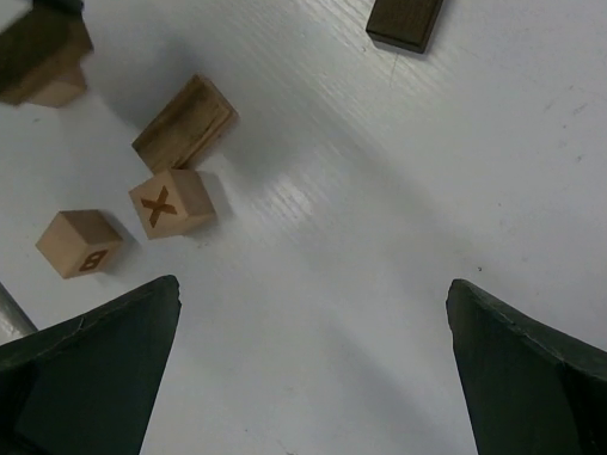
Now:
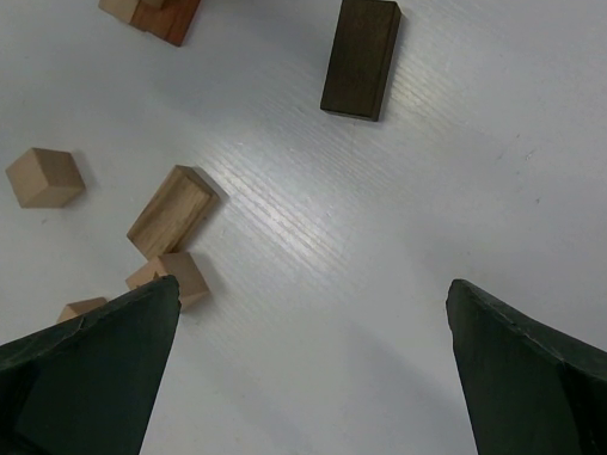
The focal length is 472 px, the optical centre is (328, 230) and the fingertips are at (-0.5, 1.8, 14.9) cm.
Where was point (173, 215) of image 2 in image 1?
[186, 129]
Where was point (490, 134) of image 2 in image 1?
[542, 82]
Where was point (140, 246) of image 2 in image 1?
[146, 158]
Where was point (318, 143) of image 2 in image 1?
[355, 70]
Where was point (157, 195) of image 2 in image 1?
[170, 105]
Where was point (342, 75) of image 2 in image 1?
out of view
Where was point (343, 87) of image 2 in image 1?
[394, 9]
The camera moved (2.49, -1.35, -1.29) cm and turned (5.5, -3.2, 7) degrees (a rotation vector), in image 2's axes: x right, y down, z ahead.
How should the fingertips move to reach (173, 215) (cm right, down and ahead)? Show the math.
Match in image 1: (186, 129)
Lens distortion: small
With the camera's turn undone = (186, 129) rotated by (-5.5, 3.2, -7) degrees = (208, 192)
Disparity in x = 208 - 173 = 35 px
Pixels from centre = 208 - 328 = -120 px
Depth = (focal length · move right - pixels from centre · move ahead) / disparity = (472 · 2.49 - (-120) · (-1.29)) / 35 = (1175.28 - 154.8) / 35 = 1020.48 / 35 = 29.2 cm
Right of the camera = (x - centre x) · depth / focal length = (173 - 328) · 29.2 / 472 = -9.6 cm
Down from the camera = (y - centre y) · depth / focal length = (215 - 230) · 29.2 / 472 = -0.9 cm
Offset = (right, down, depth) - fingertips = (-9.6, -0.9, 29.2) - (-0.5, 1.8, 14.9) = (-9.1, -2.7, 14.3) cm
Between the fingers? no
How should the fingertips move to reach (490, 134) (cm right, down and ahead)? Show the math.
Match in image 1: (542, 82)
Lens distortion: small
With the camera's turn undone = (542, 82) rotated by (-5.5, 3.2, -7) degrees = (551, 101)
Disparity in x = 551 - 490 = 61 px
Pixels from centre = 551 - 328 = 223 px
Depth = (focal length · move right - pixels from centre · move ahead) / disparity = (472 · 2.49 - 223 · (-1.29)) / 61 = (1175.28 - (-287.67)) / 61 = 1462.95 / 61 = 24.0 cm
Right of the camera = (x - centre x) · depth / focal length = (490 - 328) · 24.0 / 472 = 8.2 cm
Down from the camera = (y - centre y) · depth / focal length = (134 - 230) · 24.0 / 472 = -4.9 cm
Offset = (right, down, depth) - fingertips = (8.2, -4.9, 24.0) - (-0.5, 1.8, 14.9) = (8.7, -6.7, 9.1) cm
Between the fingers? no
